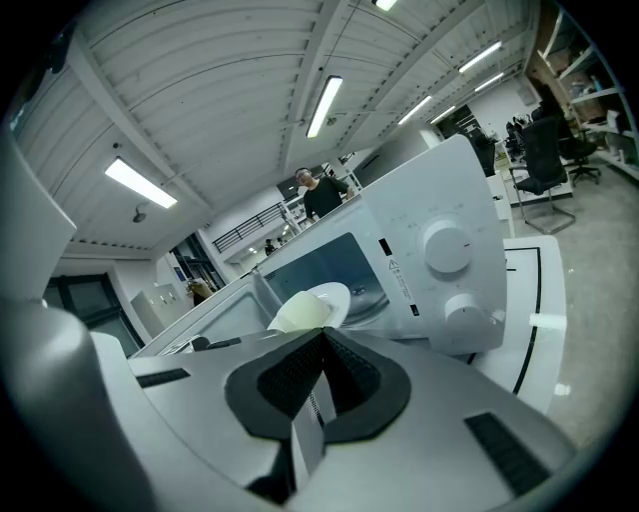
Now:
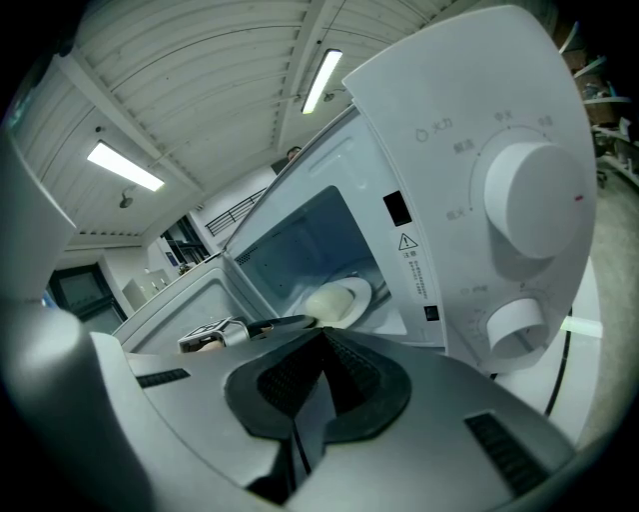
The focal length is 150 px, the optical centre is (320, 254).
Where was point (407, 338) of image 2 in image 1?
[401, 332]
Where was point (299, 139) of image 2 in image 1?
[304, 160]
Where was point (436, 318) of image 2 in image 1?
[418, 313]
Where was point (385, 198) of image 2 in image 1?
[379, 240]
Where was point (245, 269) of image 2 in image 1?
[271, 284]
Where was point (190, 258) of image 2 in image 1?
[197, 274]
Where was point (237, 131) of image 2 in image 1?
[246, 154]
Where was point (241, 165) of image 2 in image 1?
[249, 186]
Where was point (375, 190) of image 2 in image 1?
[374, 236]
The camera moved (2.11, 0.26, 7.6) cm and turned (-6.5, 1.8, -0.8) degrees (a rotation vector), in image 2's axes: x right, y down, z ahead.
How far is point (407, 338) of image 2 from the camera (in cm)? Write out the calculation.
Same point in image 1: (401, 332)
Lens distortion: too large to triangulate
Depth by eye ≈ 15.2 cm
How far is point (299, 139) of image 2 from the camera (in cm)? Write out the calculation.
Same point in image 1: (304, 160)
Lens distortion: too large to triangulate
Depth by eye ≈ 330.2 cm
